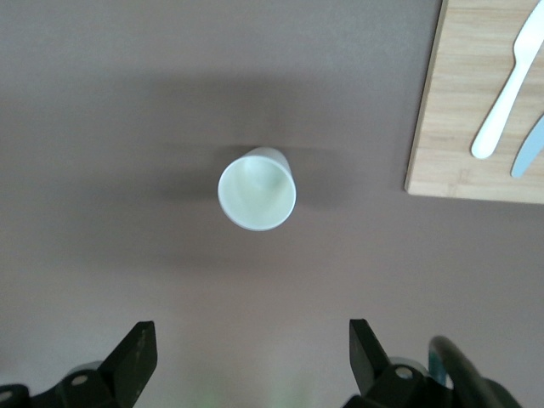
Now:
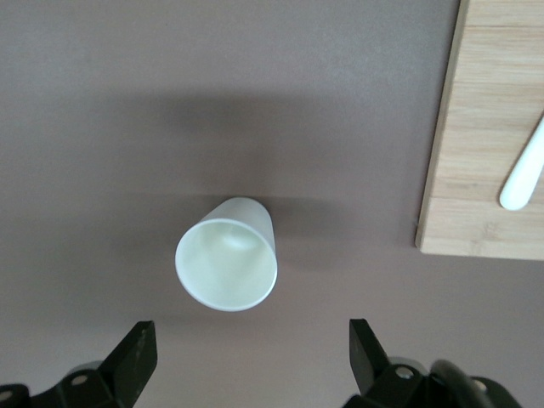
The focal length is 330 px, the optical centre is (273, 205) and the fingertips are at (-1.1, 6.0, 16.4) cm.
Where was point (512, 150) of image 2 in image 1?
[482, 109]
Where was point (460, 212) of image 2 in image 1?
[440, 160]
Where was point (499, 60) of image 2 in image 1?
[473, 36]
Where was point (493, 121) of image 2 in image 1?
[468, 85]
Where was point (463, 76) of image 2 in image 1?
[445, 48]
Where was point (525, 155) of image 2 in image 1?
[492, 114]
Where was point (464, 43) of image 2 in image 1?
[446, 22]
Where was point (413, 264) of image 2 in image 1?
[402, 205]
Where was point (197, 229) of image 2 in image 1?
[236, 164]
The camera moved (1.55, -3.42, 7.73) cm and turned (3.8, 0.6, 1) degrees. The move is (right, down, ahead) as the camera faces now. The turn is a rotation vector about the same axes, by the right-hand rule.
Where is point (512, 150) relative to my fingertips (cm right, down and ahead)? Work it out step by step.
Same point in image 1: (482, 109)
Lens distortion: small
With the camera's turn undone = (482, 109) rotated by (-3.8, -0.6, -1) degrees = (472, 129)
Shift in x = 472 − 512 = -40 px
Pixels from centre = 472 − 273 = 199 px
Depth = (focal length × move right − pixels from centre × move ahead) / shift = (330 × 1.55 − 199 × 7.73) / (-40) = (511.5 − 1538.27) / (-40) = -1026.77 / (-40) = 25.7 cm
Right of the camera ≈ 18.8 cm
Down from the camera ≈ -4.4 cm
Offset = (right, down, depth) − fingertips = (18.8, -4.4, 25.7) − (-1.1, 6.0, 16.4) = (19.9, -10.4, 9.3) cm
Would the fingertips close on that exact spot? no
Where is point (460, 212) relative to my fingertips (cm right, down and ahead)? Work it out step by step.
Same point in image 1: (440, 160)
Lens distortion: small
With the camera's turn undone = (440, 160) rotated by (-3.8, -0.6, -1) degrees = (434, 179)
Shift in y = 179 − 212 = -33 px
Pixels from centre = 179 − 205 = -26 px
Depth = (focal length × move down − pixels from centre × move ahead) / shift = (330 × (-3.42) − (-26) × 7.73) / (-33) = (-1128.6 − (-200.98)) / (-33) = -927.62 / (-33) = 28.1 cm
Right of the camera = (x − centre x) × depth / focal length = (460 − 273) × 28.1 / 330 = 15.9 cm
Down from the camera = (y − centre y) × depth / focal length = (212 − 205) × 28.1 / 330 = 0.6 cm
Offset = (right, down, depth) − fingertips = (15.9, 0.6, 28.1) − (-1.1, 6.0, 16.4) = (17.0, -5.4, 11.7) cm
Would the fingertips close on that exact spot? no
